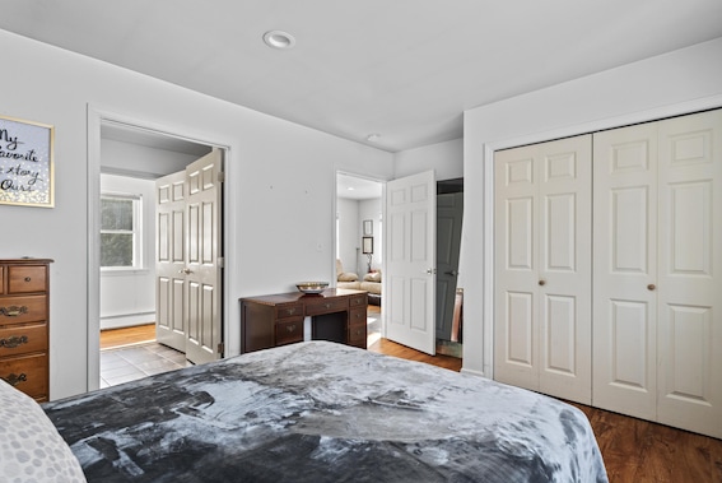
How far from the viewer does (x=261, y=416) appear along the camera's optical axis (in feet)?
3.65

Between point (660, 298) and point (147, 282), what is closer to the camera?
point (660, 298)

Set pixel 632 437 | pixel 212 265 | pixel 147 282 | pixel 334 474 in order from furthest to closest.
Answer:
1. pixel 147 282
2. pixel 212 265
3. pixel 632 437
4. pixel 334 474

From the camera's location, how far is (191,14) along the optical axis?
84.4 inches

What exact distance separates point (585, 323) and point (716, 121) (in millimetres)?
1520

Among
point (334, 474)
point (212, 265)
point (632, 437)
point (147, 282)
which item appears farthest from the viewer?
point (147, 282)

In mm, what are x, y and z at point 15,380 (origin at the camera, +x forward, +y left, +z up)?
(2106, 1840, -745)

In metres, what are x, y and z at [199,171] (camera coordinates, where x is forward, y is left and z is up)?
(3.79, 1.56, 0.68)

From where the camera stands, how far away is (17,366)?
211 cm

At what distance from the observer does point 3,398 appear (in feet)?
2.28

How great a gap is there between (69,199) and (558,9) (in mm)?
3125

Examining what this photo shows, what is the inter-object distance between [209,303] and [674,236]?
3.68 metres

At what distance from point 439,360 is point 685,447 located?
217 centimetres

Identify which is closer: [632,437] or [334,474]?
[334,474]

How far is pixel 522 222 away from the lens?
3.11m

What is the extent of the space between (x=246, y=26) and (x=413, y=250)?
287cm

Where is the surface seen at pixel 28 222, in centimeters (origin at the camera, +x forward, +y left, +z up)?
(241, 201, 11)

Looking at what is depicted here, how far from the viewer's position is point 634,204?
2559mm

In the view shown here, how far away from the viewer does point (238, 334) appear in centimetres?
340

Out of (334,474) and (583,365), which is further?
(583,365)

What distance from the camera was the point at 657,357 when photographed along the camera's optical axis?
8.04ft

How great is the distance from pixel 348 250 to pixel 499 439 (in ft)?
27.3

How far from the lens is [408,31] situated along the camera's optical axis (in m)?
2.23
